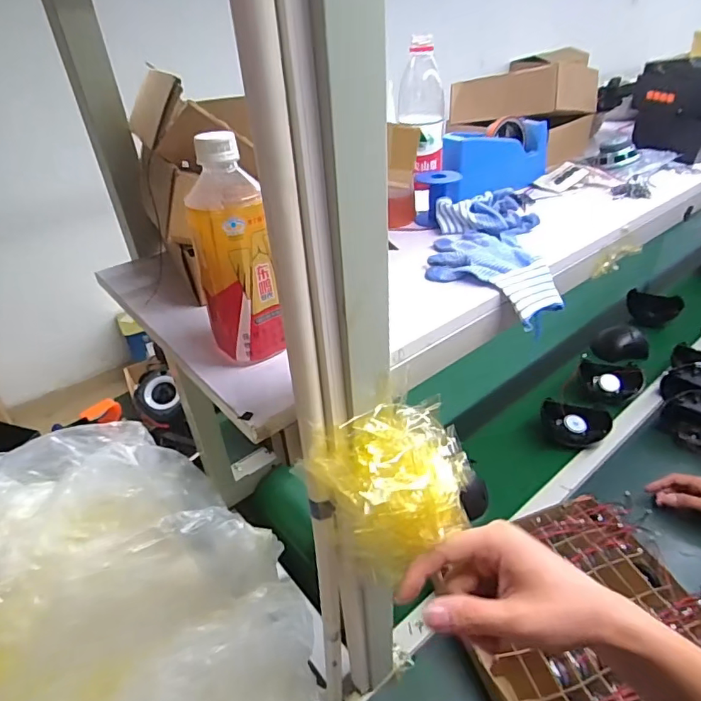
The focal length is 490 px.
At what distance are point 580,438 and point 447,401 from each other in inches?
11.62

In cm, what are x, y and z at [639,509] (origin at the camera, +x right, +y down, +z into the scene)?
(51.9, 28.6, 88.5)

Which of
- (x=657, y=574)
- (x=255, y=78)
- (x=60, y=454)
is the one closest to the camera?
(x=255, y=78)

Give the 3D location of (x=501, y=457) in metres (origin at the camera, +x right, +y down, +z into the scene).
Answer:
(0.307, 0.218, 1.002)

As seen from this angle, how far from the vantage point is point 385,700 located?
66.6cm

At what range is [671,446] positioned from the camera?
98.3 cm

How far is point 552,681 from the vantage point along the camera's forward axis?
2.037 feet

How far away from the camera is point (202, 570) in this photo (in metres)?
0.74

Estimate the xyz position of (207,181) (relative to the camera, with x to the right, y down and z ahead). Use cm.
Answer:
(-10.7, -12.6, 36.7)

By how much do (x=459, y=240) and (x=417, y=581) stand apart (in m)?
0.43

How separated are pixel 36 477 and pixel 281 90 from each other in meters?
0.88

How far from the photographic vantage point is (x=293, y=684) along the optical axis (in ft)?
1.99

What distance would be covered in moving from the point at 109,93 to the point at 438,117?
16.33 inches

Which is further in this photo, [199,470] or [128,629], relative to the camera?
[199,470]

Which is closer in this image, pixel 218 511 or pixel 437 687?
pixel 437 687

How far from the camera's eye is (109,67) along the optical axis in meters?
0.55

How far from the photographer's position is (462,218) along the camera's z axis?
64.7cm

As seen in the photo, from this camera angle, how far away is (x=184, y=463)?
2.960ft

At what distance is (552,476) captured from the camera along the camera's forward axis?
38.13 inches

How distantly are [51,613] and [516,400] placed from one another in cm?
85.9

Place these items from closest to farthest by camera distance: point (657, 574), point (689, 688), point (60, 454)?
point (689, 688)
point (657, 574)
point (60, 454)

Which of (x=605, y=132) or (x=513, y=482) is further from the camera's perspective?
(x=605, y=132)

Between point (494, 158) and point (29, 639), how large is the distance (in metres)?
0.90
